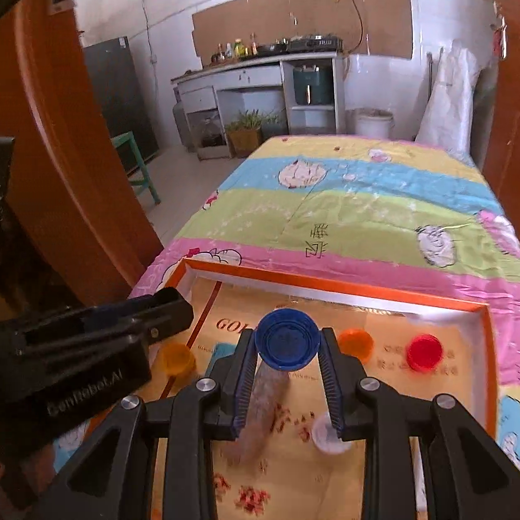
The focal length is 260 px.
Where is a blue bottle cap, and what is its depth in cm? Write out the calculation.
Pixel: (287, 342)
Opposite edges: (262, 317), (311, 361)
Apparent span = sqrt((311 - 262)^2 + (361 - 317)^2) = 66 px
True span: about 3.1 cm
Distance = focal length * true span / apparent span = 260 * 3.1 / 66 = 12.2 cm
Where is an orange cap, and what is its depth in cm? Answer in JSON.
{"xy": [355, 342], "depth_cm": 19.2}
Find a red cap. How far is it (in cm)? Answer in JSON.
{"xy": [424, 351], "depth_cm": 17.6}
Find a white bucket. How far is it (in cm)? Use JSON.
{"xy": [372, 123], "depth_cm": 136.3}
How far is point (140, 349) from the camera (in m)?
0.080
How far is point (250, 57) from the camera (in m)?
1.189
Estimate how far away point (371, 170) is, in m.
0.399
